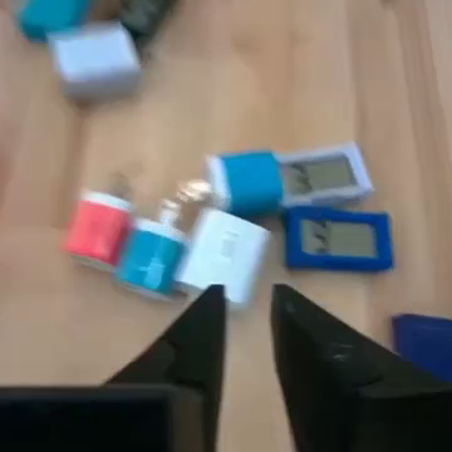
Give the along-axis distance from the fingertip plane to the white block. About 0.097 m.
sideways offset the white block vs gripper 0.003 m left.
